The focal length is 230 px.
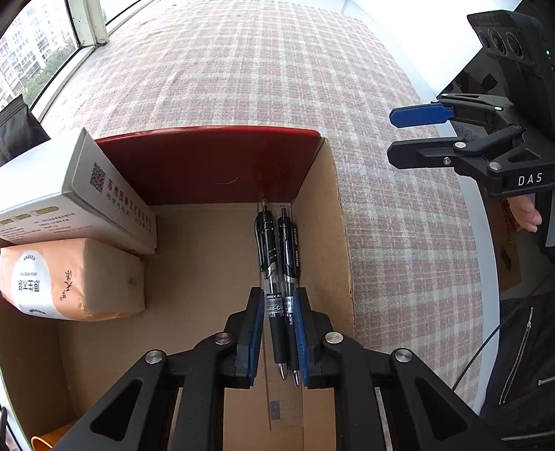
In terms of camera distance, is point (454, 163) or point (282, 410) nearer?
point (454, 163)

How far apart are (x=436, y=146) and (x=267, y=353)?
0.618 ft

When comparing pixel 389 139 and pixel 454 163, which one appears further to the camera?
pixel 389 139

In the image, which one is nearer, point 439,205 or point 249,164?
point 249,164

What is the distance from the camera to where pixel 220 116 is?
228 millimetres

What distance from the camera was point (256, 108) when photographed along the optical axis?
239 millimetres

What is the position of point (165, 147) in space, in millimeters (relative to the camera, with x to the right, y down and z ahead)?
(-66, -46, 117)

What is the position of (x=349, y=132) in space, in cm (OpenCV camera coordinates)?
(8.6, -11.3, 24.8)

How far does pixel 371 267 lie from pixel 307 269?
83 mm

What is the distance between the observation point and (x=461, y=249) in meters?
0.225

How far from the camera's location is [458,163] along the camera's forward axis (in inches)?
3.62

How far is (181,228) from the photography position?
0.181 m

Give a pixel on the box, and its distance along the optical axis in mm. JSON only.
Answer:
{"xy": [343, 243], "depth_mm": 102}

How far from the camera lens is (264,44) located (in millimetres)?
296

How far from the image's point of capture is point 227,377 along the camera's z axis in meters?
0.061

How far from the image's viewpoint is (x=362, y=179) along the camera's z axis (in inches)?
8.98

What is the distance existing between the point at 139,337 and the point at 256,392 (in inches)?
4.19

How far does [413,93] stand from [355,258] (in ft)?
1.191
